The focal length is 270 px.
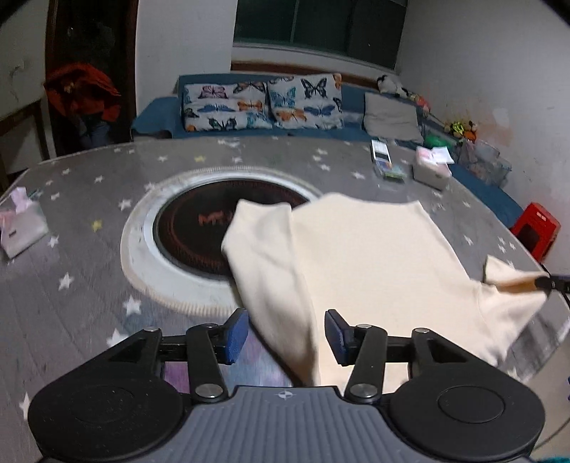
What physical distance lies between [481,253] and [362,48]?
3135mm

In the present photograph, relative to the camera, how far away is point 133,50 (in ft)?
4.297

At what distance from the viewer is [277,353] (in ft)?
0.694

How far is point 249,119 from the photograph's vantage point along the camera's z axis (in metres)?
1.631

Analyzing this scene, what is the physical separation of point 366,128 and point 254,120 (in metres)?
1.009

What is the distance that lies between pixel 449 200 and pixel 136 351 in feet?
2.021

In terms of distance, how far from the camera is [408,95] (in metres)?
2.133

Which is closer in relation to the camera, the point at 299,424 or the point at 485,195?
the point at 299,424

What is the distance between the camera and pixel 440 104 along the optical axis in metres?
2.098

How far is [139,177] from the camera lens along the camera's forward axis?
1.336 feet

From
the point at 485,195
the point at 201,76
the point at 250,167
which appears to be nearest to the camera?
the point at 250,167

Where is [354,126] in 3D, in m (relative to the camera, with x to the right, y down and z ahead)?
(0.595, -1.082, 2.091)

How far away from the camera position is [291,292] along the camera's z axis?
237 mm

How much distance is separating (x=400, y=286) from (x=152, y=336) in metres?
0.264

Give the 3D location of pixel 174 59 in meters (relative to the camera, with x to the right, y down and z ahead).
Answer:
(-0.854, -1.453, 1.488)

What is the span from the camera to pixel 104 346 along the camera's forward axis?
185 millimetres

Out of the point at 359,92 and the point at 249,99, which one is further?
the point at 359,92

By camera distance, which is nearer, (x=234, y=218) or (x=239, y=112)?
(x=234, y=218)

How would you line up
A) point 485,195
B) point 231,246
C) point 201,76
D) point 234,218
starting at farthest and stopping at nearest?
point 201,76 > point 485,195 > point 234,218 > point 231,246

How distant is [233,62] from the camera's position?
5.805ft

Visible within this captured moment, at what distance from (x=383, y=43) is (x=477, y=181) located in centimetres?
213.9

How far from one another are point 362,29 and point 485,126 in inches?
69.97

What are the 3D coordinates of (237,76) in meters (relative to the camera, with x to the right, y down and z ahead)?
(-0.369, -1.300, 1.650)
